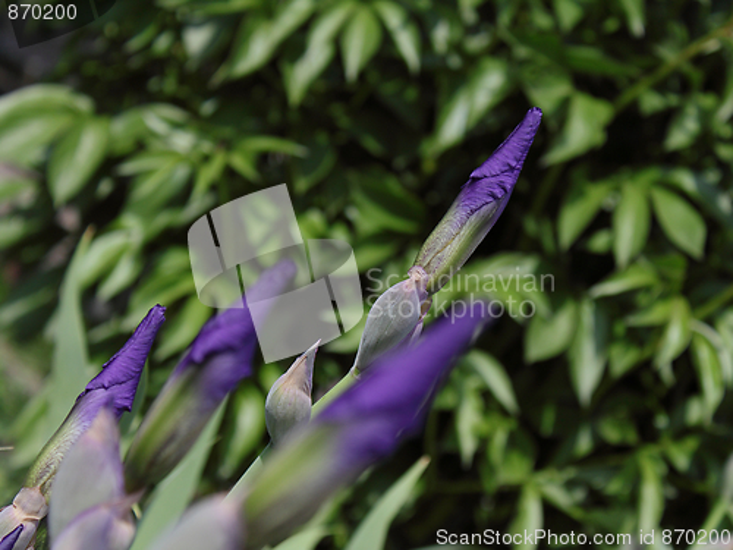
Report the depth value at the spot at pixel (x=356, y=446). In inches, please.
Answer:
10.0 in
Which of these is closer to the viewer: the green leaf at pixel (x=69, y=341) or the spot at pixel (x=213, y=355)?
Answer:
the spot at pixel (x=213, y=355)
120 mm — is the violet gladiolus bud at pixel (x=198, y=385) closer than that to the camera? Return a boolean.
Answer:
false
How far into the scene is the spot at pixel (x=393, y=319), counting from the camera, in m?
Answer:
0.312 m
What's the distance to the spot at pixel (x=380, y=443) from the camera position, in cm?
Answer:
25.4 cm
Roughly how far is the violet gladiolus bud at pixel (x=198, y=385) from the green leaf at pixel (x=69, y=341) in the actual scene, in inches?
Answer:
4.2 in
